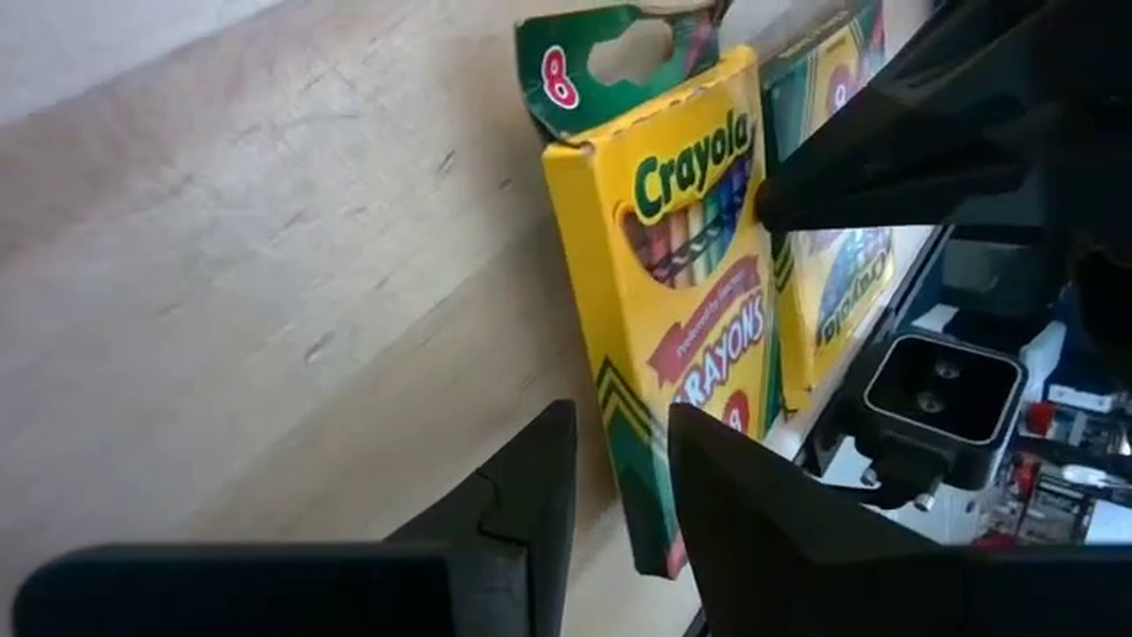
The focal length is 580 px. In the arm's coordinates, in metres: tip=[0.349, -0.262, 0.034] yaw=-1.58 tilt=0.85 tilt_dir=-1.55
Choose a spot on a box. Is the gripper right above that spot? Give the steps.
Box: at (655, 151)
Where the gripper would land: (604, 416)
Error right in the image ≈ 0.016 m
Error up in the image ≈ 0.049 m
Image right, in the arm's axes = (cos(yaw), sin(yaw)) = (cos(-1.58), sin(-1.58)) = (-0.009, -1.000)
Image up, in the arm's axes = (-sin(yaw), cos(yaw)) = (1.000, -0.009)
Move = error right * image right + error up * image up = 0.016 * (-0.009, -1.000) + 0.049 * (1.000, -0.009) = (0.049, -0.016) m
New position = tip + move = (0.349, -0.262) + (0.049, -0.016) = (0.398, -0.278) m
Distance to move = sqrt(0.049^2 + (-0.016)^2) = 0.052 m
Lined up (within 0.02 m)? 0.052 >= 0.02, so no
